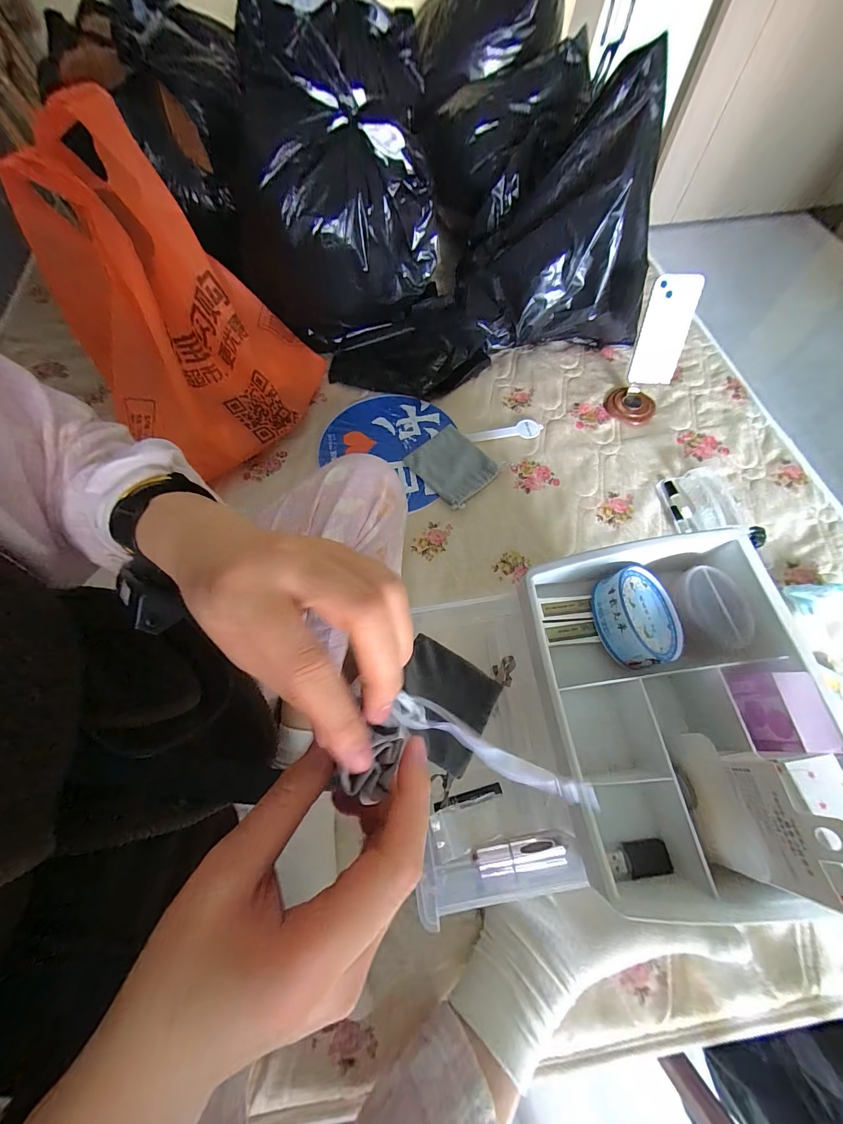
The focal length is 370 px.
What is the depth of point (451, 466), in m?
0.634
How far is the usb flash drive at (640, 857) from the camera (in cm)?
25.2
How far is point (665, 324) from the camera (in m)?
0.597
